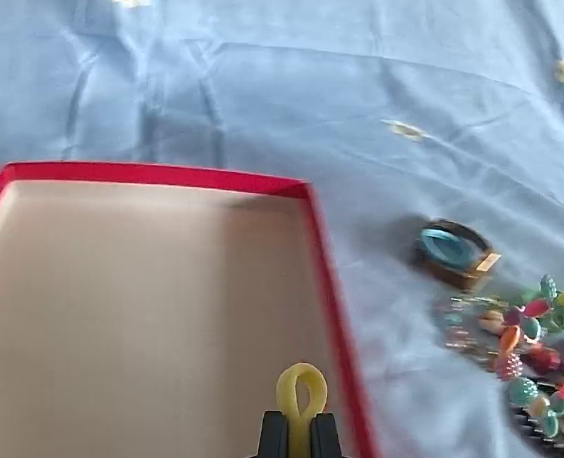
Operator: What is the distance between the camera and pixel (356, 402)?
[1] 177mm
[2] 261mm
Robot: 1
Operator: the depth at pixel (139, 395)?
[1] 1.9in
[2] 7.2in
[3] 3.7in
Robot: 2
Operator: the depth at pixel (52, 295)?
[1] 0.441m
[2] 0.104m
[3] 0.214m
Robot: 3
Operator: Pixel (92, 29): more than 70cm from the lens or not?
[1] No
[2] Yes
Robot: 1
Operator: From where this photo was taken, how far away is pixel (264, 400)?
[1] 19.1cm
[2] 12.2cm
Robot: 1
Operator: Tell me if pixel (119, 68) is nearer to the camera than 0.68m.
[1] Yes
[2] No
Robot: 1
